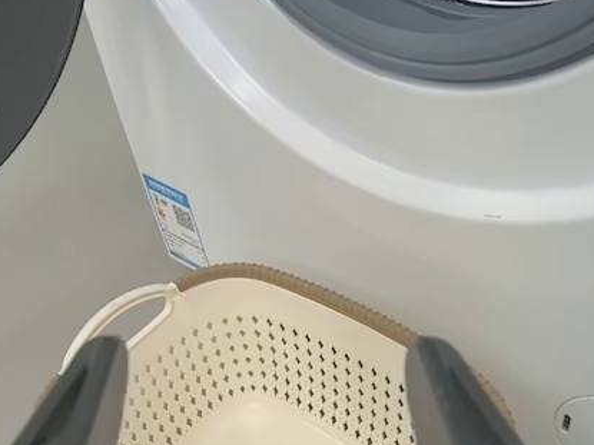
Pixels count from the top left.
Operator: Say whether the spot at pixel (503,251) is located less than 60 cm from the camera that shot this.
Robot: yes
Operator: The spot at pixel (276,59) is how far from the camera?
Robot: 45.4 cm
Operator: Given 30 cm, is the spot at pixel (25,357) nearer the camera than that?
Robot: no
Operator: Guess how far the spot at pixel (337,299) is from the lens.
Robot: 48.4 cm
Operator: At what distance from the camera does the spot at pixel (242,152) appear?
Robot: 50.9 cm
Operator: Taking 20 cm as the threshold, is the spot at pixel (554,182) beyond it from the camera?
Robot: yes
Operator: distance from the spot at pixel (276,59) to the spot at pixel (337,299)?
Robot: 16.6 cm
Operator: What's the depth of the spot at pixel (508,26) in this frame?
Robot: 34.1 cm
